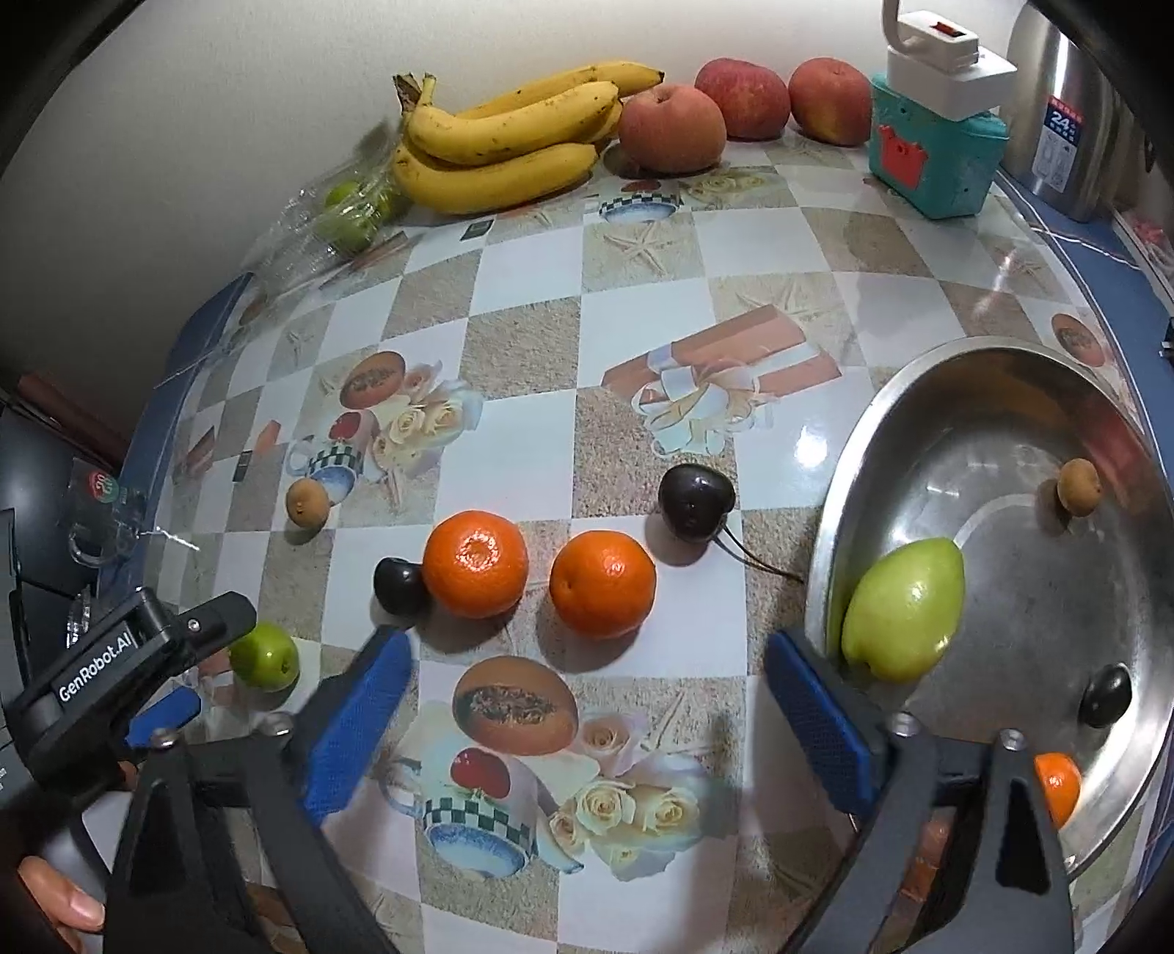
The dark cherry near 695,494 is roughly 25 mm across.
The metal bowl near 960,445 sits 138 mm from the camera.
The dark cherry near 695,494 appears at a camera distance of 147 mm.
